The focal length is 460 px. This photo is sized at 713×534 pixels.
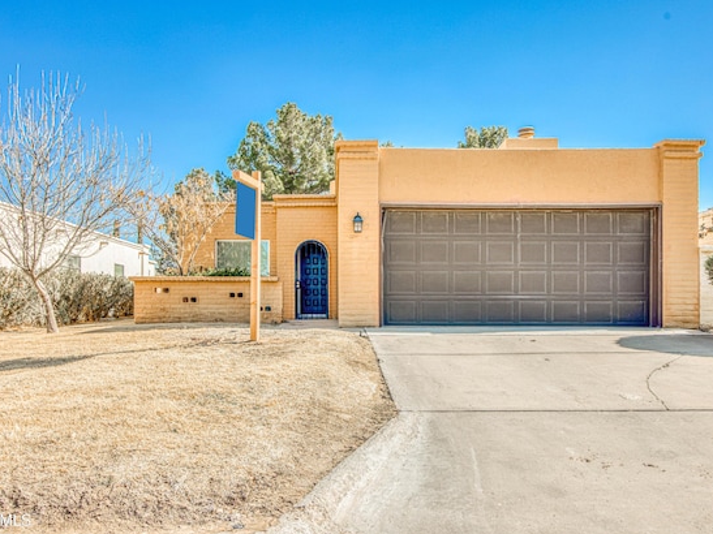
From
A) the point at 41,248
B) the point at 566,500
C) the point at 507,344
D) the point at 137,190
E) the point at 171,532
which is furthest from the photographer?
the point at 137,190

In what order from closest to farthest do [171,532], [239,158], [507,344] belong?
[171,532]
[507,344]
[239,158]

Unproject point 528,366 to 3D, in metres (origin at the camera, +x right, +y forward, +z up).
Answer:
(2.45, 6.51, -1.41)

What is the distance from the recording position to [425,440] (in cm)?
396

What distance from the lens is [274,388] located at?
15.4 ft

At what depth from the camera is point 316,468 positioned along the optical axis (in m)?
3.20

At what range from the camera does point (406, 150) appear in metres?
10.2

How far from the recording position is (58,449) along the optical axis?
313 cm

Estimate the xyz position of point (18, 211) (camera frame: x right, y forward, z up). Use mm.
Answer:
(-7199, 9795, 1184)

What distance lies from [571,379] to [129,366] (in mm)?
5491

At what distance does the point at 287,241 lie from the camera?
11808mm

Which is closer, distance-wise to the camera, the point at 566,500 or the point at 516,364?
the point at 566,500

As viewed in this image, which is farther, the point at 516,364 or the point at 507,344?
the point at 507,344

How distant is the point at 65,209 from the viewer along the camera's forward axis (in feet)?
33.3

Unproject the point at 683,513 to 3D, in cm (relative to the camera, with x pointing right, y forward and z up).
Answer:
(197, 276, -149)

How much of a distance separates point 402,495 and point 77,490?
1970 millimetres

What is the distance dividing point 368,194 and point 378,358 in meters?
4.39

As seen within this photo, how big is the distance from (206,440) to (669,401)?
4.74 m

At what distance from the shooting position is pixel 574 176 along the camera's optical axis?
10260mm

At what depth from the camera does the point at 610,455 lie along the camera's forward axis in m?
3.63

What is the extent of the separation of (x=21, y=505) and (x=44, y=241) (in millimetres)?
9385

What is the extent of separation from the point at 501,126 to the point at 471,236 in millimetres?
19639

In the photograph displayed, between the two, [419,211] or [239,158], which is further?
[239,158]
